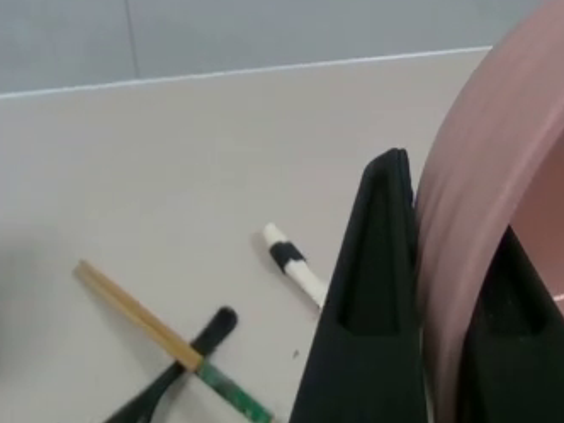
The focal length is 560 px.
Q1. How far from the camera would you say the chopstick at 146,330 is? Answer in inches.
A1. 16.7

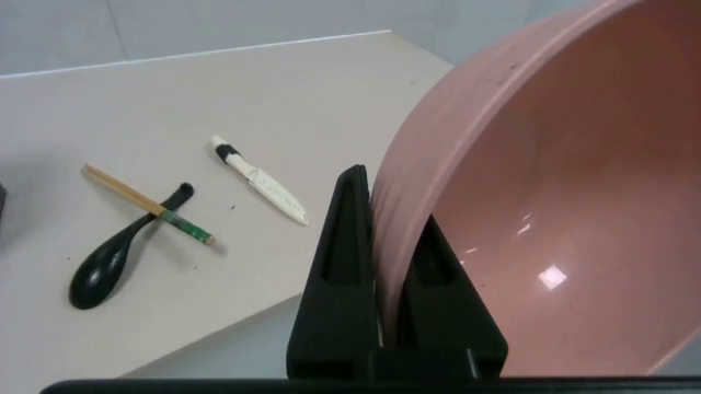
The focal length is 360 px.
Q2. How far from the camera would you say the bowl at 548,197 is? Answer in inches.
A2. 6.2

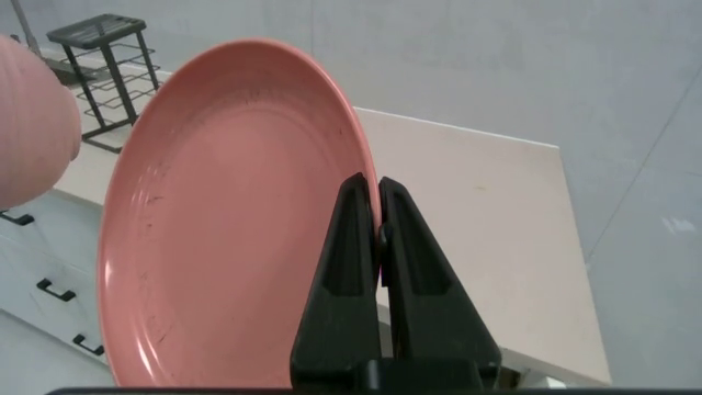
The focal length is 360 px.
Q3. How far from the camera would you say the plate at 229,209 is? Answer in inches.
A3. 6.9

